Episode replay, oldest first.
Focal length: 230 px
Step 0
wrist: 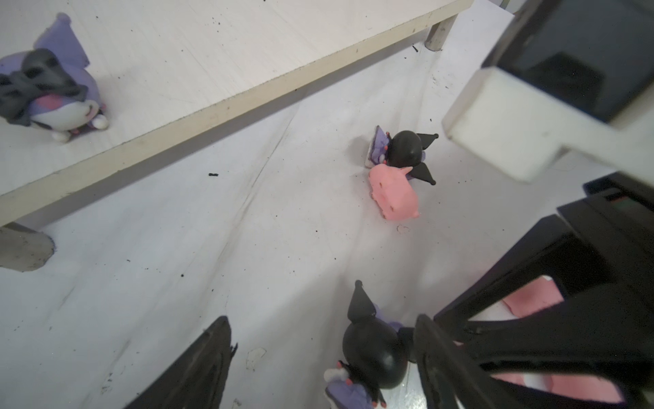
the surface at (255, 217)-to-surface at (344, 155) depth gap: 3.7 centimeters
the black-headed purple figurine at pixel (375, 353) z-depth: 12.4 centimeters
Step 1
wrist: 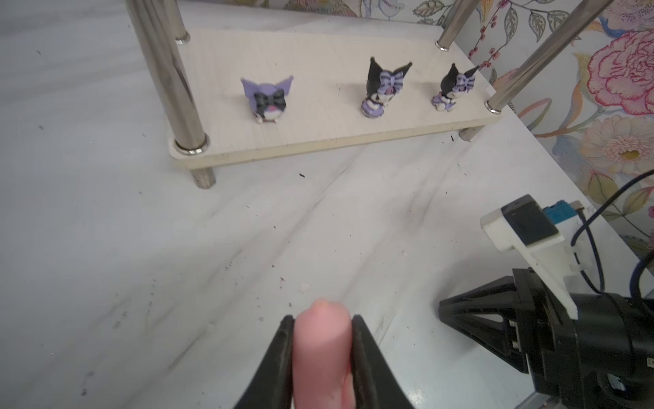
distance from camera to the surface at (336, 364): 8.0 centimeters
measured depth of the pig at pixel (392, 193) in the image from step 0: 17.7 centimeters
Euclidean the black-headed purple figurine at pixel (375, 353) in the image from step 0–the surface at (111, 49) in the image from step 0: 25.4 centimeters
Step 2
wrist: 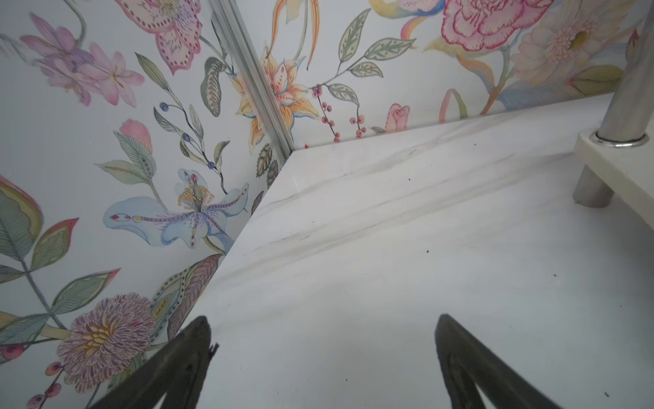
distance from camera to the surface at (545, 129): 32.9 centimeters
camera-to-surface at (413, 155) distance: 38.5 centimeters
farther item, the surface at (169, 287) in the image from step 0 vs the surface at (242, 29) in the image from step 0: The surface at (242, 29) in the image from step 0
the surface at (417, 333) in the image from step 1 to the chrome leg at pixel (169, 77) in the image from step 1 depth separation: 9.8 centimeters
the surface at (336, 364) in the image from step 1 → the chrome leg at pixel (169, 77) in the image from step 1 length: 18.8 centimeters
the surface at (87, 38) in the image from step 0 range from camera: 16.4 centimeters
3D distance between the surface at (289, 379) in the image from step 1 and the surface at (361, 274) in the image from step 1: 20.1 centimeters
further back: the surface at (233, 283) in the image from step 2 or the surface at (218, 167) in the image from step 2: The surface at (218, 167) in the image from step 2
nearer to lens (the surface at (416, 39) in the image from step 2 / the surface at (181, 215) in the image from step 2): The surface at (181, 215) in the image from step 2
